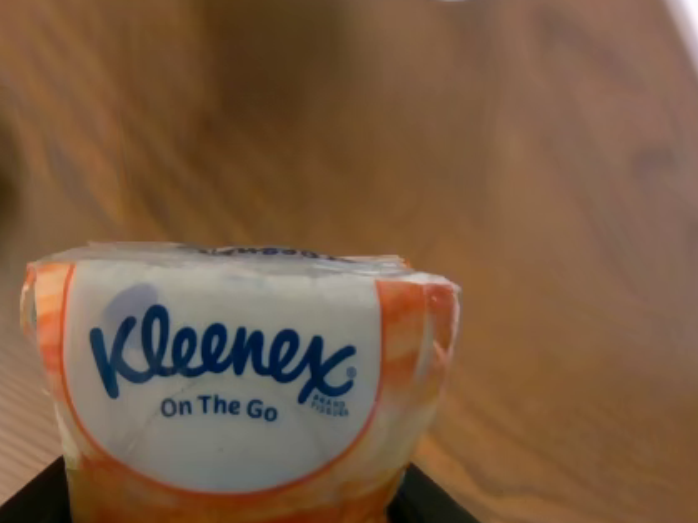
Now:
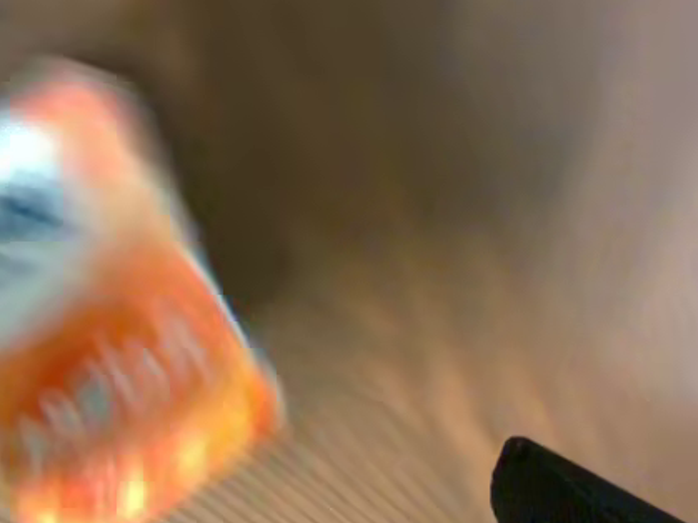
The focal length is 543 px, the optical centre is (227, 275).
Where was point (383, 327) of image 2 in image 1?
hidden
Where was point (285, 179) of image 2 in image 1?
hidden
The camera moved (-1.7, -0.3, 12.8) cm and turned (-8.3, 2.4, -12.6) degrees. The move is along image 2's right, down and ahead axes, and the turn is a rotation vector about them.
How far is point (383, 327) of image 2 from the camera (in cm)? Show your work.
Match in image 1: hidden, so can't triangulate
Depth ≈ 14.3 cm
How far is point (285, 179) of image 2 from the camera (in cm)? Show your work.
Match in image 1: hidden, so can't triangulate
Depth ≈ 11.4 cm
